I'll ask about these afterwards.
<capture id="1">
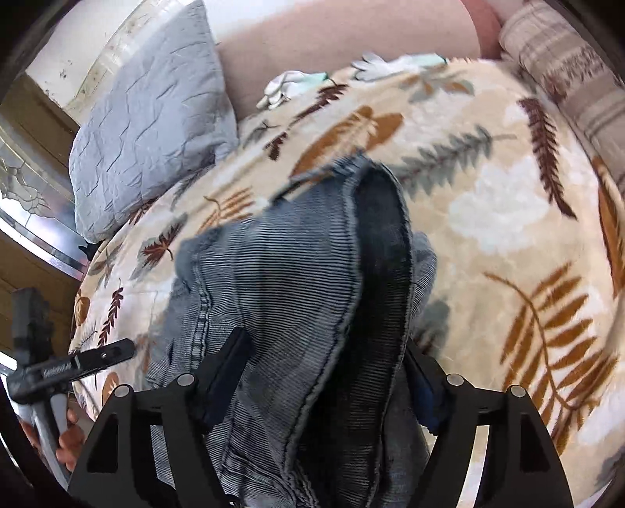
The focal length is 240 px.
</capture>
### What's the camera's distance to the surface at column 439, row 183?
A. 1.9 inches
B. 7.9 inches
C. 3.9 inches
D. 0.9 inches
B.

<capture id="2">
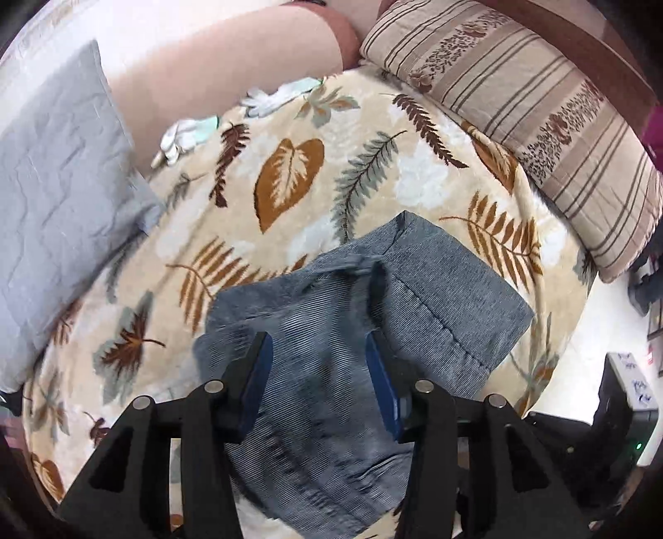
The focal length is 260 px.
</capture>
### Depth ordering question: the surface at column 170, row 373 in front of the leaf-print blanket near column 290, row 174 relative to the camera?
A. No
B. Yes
B.

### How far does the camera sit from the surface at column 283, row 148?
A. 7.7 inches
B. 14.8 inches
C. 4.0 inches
B.

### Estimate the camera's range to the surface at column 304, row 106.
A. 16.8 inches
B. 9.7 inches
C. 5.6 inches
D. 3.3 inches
A.

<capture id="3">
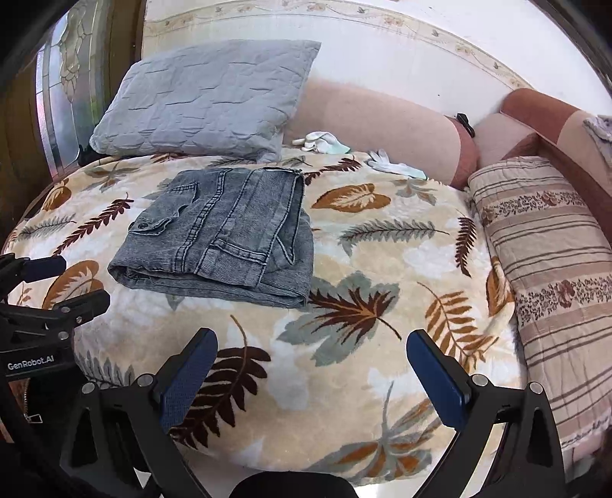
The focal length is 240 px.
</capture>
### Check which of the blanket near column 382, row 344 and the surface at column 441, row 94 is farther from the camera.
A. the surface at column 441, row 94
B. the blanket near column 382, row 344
A.

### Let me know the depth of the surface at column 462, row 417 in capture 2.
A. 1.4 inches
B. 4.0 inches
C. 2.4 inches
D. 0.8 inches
C.

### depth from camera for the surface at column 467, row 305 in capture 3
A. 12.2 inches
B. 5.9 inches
A.

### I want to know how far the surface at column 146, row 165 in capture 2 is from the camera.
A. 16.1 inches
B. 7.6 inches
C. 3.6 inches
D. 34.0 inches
A.

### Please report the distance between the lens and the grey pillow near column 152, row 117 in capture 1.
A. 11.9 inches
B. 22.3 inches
A.

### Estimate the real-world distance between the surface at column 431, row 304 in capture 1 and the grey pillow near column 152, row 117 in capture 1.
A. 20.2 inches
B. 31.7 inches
A.

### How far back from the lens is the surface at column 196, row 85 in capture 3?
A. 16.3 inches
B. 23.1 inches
A.

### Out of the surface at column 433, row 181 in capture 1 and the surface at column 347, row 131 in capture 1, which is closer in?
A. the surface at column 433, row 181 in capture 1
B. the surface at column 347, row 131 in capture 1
A.

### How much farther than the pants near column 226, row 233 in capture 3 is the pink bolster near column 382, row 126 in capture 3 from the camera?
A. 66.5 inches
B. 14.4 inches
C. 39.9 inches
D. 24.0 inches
B.

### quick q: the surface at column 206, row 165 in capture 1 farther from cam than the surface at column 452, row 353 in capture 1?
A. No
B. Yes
B.

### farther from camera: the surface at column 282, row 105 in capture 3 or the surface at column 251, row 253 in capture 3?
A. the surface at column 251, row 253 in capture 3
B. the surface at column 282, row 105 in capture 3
B.

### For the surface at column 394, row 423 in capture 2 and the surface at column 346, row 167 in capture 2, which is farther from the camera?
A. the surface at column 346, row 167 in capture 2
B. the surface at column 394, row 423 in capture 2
A.

